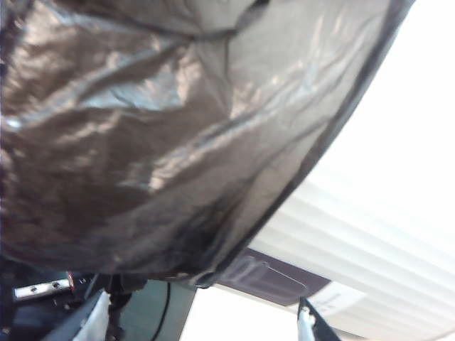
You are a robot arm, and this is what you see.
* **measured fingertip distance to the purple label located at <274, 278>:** 0.083 metres
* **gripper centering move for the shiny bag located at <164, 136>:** 0.011 metres left and 0.041 metres up
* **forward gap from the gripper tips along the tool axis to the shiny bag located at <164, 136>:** 0.023 metres
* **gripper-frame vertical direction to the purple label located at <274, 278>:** down
